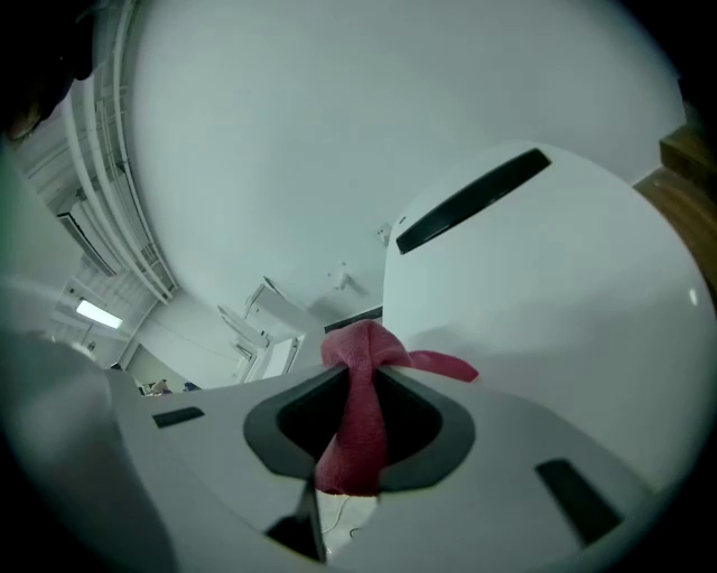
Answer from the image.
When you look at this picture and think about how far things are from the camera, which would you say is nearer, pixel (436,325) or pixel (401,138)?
pixel (436,325)
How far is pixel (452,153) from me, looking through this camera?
~382mm
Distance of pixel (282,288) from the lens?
~1206mm
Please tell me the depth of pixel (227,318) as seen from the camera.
~1200mm
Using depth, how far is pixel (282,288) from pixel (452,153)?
~1250mm
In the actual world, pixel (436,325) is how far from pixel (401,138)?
~521mm
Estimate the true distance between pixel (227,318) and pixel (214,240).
~648mm
